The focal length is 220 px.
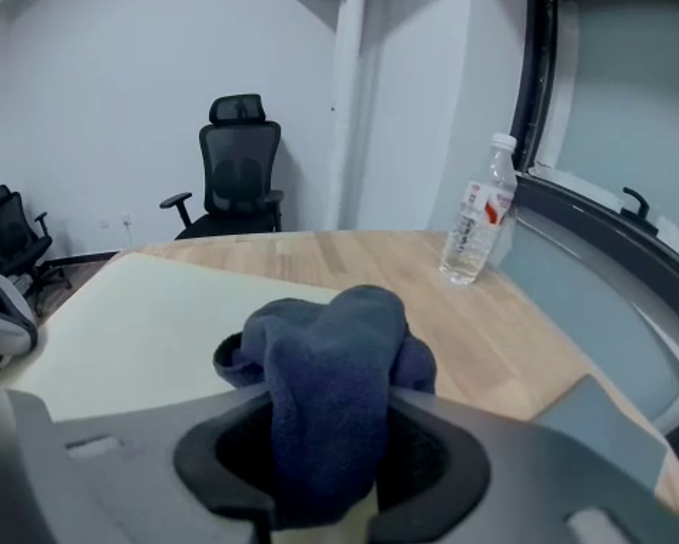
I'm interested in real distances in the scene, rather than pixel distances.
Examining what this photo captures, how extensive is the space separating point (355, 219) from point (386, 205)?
482mm

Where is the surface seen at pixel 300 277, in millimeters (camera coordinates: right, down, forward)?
(-57, 7, 308)

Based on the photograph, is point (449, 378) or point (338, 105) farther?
point (338, 105)

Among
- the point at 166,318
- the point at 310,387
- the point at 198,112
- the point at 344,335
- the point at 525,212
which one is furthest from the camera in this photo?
the point at 198,112

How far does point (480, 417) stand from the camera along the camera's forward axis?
60 mm

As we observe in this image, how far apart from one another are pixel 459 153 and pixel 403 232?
365 mm

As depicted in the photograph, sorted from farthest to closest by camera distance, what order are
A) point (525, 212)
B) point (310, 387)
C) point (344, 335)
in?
point (525, 212), point (344, 335), point (310, 387)

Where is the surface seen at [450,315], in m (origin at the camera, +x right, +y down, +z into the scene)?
(0.146, 0.057, 0.266)

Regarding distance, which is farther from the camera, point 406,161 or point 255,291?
point 406,161

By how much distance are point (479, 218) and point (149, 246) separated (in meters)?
0.575

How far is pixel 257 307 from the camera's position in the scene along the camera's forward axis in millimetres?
165

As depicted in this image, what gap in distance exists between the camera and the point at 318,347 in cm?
9.0

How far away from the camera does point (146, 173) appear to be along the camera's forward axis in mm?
1223

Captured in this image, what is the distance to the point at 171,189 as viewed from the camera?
1.346 m

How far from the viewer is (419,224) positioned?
0.746 metres

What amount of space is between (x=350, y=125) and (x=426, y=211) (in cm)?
70.4

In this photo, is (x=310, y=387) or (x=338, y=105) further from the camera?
(x=338, y=105)

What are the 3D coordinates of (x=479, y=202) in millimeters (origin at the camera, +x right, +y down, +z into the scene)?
(189, -94, 258)

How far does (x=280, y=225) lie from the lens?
48.11 inches

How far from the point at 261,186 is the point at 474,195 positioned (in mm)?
1276

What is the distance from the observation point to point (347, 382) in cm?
7.9

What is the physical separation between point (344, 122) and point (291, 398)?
124.0 centimetres

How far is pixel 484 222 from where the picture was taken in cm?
26.2
